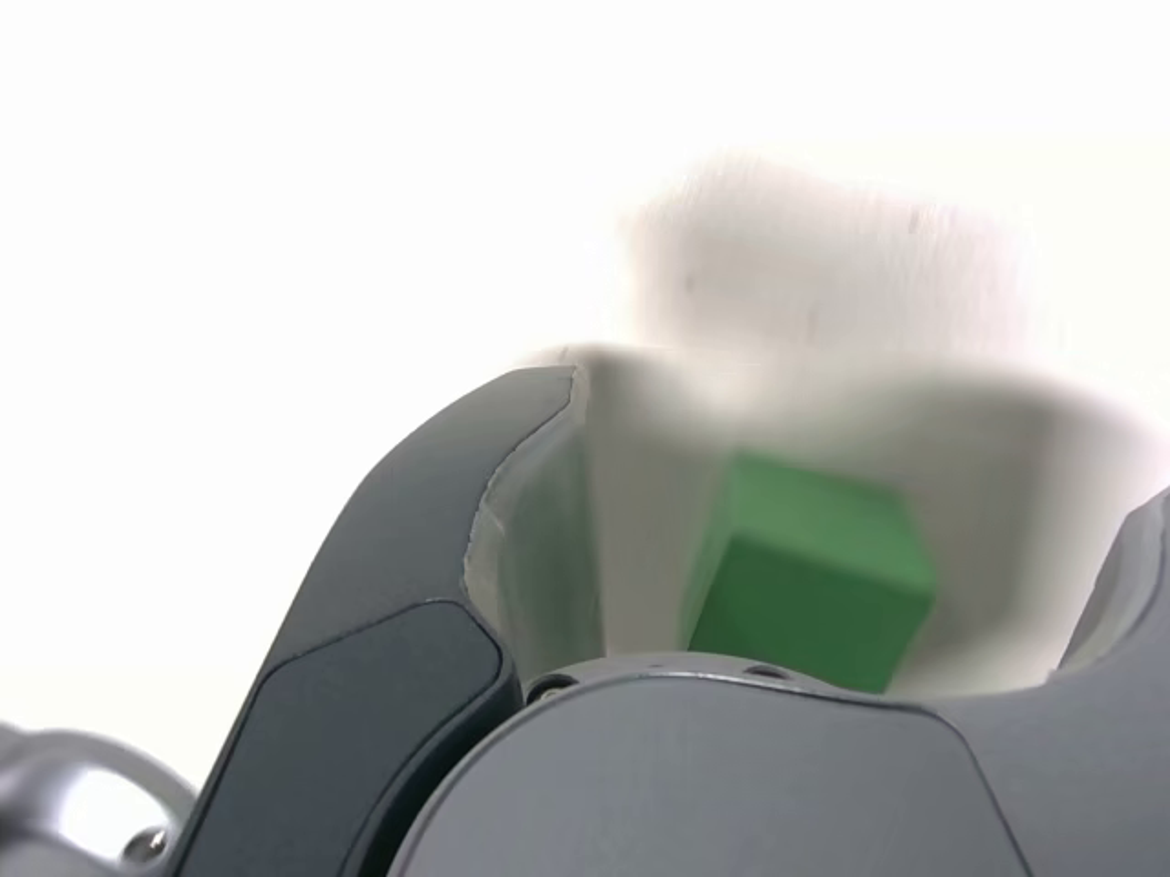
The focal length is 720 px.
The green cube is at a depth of 0.13 meters.
